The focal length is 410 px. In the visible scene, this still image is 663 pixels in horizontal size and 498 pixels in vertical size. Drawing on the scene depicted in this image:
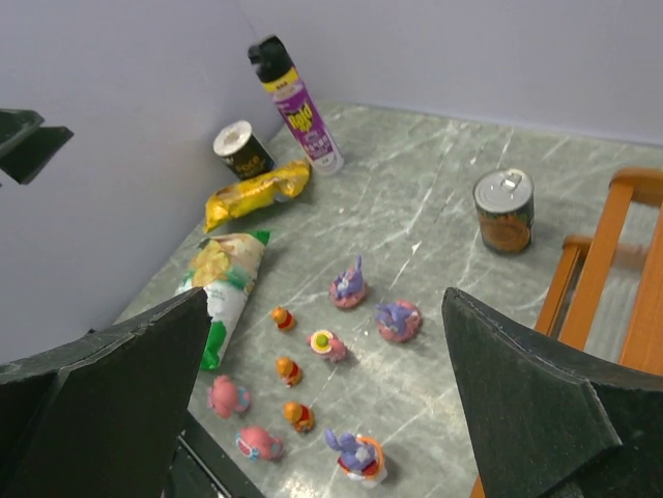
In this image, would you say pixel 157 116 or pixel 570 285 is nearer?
pixel 570 285

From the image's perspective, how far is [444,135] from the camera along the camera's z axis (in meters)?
0.777

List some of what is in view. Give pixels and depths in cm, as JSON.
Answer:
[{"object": "small black can", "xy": [244, 151], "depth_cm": 85.8}, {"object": "toys", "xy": [326, 344], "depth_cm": 56.2}]

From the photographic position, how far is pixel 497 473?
9.6 cm

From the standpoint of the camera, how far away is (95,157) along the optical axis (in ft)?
2.492

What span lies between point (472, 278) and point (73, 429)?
1.874 ft

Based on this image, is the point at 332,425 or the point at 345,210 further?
the point at 345,210

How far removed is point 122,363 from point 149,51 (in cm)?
85.1

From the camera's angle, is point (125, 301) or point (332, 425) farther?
point (125, 301)

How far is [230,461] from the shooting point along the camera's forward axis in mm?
582

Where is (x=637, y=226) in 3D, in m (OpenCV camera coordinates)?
(0.399, -0.027, 0.539)

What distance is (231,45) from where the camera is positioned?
0.891m

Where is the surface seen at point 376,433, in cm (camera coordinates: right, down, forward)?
(4.8, 23.9, 52.2)

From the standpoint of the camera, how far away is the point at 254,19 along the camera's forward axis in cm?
90.0

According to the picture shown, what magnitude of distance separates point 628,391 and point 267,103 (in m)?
1.048

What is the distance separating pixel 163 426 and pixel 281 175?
767mm

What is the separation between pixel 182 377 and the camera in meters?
0.123

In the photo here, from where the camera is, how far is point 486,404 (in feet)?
0.339
